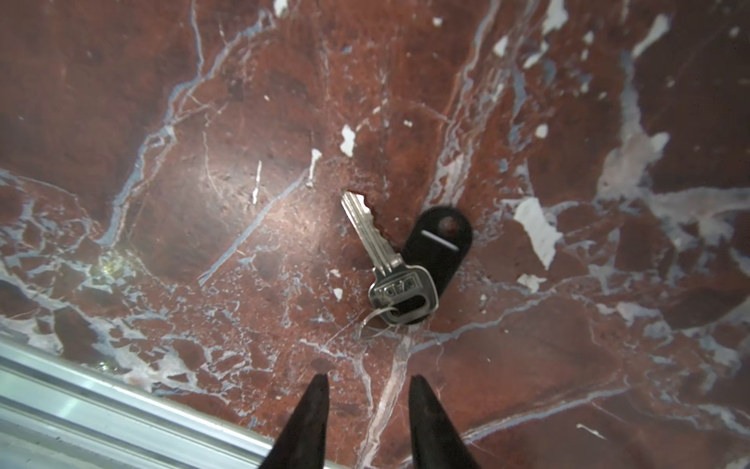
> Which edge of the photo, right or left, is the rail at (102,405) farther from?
right
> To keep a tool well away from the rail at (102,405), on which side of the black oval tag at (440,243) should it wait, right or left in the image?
right
